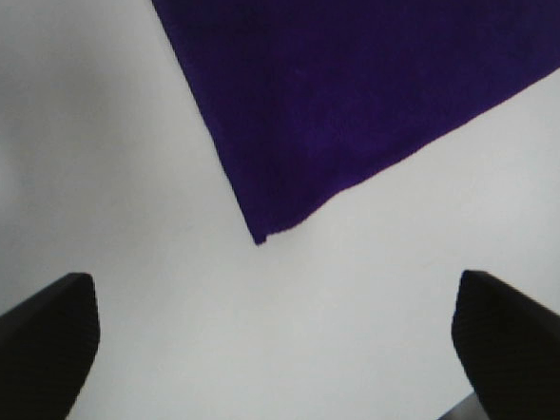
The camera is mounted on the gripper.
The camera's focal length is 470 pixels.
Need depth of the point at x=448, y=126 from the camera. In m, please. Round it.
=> 0.26 metres.
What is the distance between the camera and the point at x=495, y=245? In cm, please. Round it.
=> 29 centimetres.
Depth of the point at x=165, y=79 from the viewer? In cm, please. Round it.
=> 19 centimetres.
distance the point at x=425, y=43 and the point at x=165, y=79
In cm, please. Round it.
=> 14 centimetres.
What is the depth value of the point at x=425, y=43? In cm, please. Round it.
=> 24 centimetres.
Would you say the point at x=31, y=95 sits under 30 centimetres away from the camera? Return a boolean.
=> True
